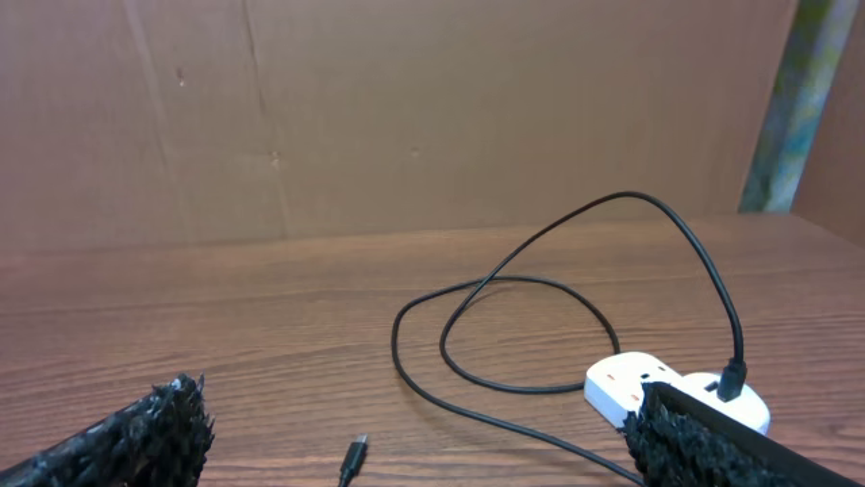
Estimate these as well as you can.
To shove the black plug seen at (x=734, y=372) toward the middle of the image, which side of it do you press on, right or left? right
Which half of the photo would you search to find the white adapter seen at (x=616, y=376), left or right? right
